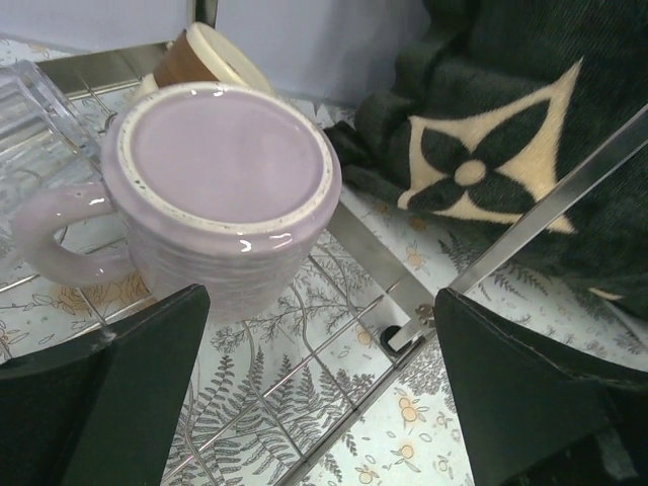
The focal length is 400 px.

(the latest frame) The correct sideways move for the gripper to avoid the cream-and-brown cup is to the right.
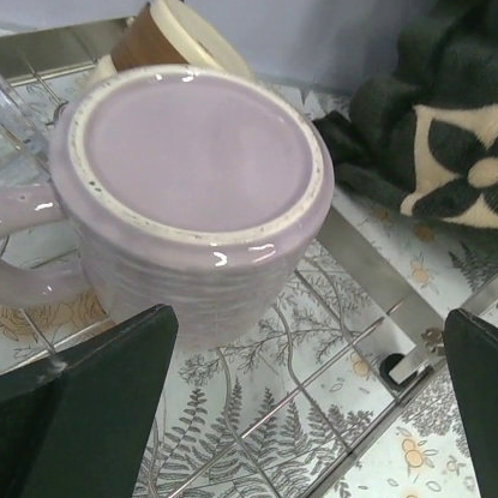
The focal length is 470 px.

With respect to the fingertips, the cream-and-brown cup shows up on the left side of the frame.
